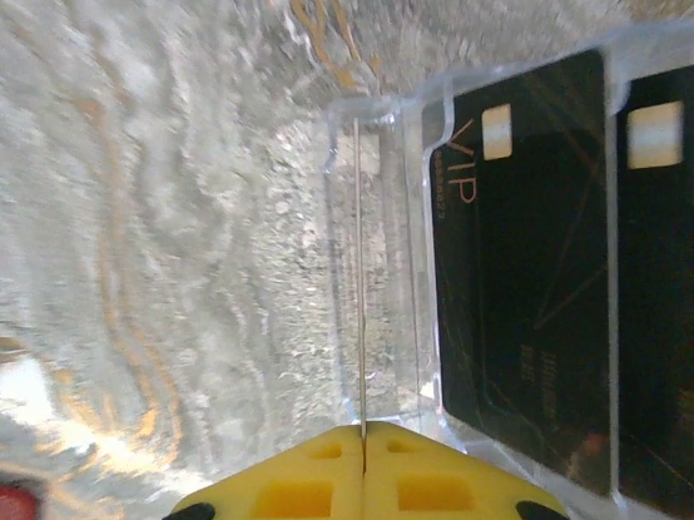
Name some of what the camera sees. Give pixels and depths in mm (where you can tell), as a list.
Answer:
- clear plastic stand [388, 127]
- thin credit card [360, 277]: 159 mm

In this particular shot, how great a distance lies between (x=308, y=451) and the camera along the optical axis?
0.08 metres

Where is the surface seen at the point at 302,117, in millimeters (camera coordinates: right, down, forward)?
(-14, -45, 154)

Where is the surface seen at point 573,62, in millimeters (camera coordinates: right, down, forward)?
(42, -37, 90)

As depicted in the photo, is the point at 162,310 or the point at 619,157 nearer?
the point at 619,157

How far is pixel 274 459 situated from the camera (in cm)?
7.7

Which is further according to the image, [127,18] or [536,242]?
[127,18]

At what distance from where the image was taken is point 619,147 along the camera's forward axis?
0.09 m

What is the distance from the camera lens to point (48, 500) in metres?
0.17

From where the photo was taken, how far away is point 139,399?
0.533 ft

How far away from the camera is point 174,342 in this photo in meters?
0.16

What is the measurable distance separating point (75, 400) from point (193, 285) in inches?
2.18

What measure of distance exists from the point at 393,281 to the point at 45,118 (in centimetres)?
11.9

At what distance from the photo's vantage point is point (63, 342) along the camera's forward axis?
0.16 metres

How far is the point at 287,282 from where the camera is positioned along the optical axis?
159mm

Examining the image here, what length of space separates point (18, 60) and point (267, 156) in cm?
7.9

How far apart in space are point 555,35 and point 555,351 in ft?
0.35

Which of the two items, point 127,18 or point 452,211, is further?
point 127,18
